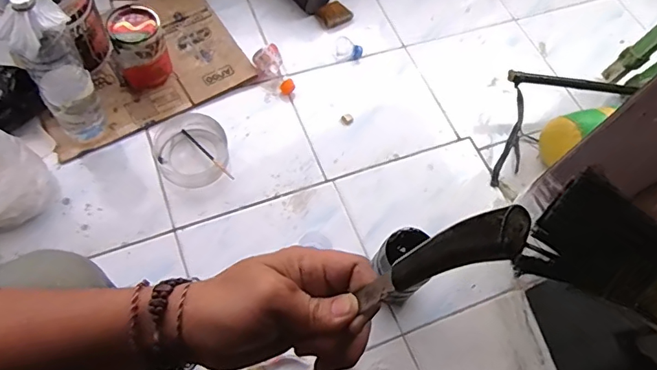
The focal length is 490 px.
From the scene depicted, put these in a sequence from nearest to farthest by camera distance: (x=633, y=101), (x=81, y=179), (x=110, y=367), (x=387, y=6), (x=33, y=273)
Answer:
(x=110, y=367) → (x=33, y=273) → (x=633, y=101) → (x=81, y=179) → (x=387, y=6)

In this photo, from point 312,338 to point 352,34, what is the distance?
0.96 meters

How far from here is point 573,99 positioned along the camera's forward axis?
1.07 m

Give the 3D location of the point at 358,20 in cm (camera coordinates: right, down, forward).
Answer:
(6.9, -38.3, 115.7)

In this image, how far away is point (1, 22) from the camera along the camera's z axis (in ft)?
2.34

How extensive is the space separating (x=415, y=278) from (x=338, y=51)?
92.7cm

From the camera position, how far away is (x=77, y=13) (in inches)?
35.77

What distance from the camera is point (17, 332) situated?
0.27 metres

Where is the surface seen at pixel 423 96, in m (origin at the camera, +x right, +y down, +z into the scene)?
(0.204, -0.192, 1.086)

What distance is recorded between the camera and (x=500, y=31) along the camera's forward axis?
119.3 cm

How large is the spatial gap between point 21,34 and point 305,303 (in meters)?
0.66

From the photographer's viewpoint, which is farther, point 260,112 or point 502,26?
point 502,26

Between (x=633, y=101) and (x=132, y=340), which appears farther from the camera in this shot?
(x=633, y=101)

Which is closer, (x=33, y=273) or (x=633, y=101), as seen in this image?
(x=33, y=273)

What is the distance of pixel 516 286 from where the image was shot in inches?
34.40

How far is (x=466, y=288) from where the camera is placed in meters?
0.87

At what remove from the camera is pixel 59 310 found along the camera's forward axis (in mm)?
283

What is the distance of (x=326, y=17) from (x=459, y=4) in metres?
0.34

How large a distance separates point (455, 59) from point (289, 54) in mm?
380

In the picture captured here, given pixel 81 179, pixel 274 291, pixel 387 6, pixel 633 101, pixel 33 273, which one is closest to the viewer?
pixel 274 291

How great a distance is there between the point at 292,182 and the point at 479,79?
49.5 centimetres

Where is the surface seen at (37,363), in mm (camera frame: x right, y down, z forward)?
(-168, 103, 274)

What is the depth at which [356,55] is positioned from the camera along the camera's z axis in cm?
110.8
